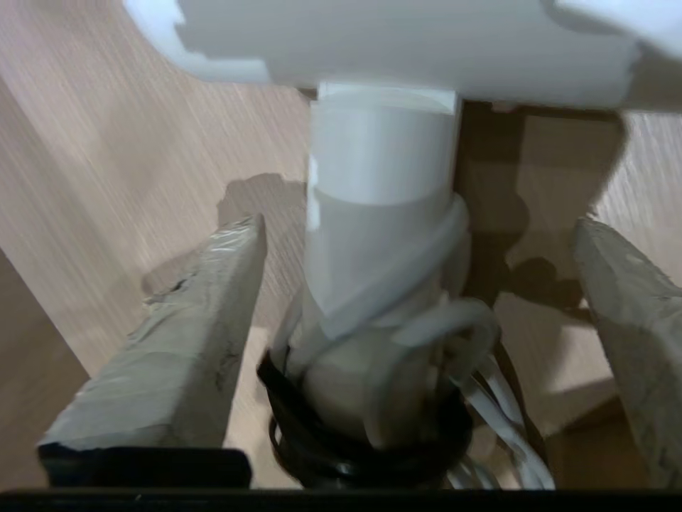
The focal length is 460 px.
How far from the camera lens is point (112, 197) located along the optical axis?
18.1 centimetres

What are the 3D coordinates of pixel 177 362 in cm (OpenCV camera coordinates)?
(-2.3, 1.5, 6.7)

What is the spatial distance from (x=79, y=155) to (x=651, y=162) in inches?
7.82

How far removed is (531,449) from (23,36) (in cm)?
23.5

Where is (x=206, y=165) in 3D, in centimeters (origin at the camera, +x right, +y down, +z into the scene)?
(-4.8, -3.3, 16.9)

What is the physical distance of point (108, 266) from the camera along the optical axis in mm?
192

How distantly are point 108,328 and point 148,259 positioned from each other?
0.039m

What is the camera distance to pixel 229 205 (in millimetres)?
173

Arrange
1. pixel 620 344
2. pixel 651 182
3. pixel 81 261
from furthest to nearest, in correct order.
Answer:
1. pixel 81 261
2. pixel 651 182
3. pixel 620 344

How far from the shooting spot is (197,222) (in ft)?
0.583

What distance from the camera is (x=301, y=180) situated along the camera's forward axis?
0.536 feet

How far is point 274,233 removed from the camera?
172mm

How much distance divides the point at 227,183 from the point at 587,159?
122 mm

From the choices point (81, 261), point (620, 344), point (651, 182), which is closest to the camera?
point (620, 344)

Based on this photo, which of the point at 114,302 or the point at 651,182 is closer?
the point at 651,182

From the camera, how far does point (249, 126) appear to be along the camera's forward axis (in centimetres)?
16.2

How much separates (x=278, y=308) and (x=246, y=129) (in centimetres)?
6.7

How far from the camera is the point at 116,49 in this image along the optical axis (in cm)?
16.3

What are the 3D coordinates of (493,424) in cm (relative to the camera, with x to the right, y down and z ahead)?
(5.2, 5.7, 15.1)

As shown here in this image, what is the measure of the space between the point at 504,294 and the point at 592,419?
6.1 cm

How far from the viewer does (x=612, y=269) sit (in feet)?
0.264

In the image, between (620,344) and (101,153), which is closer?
(620,344)
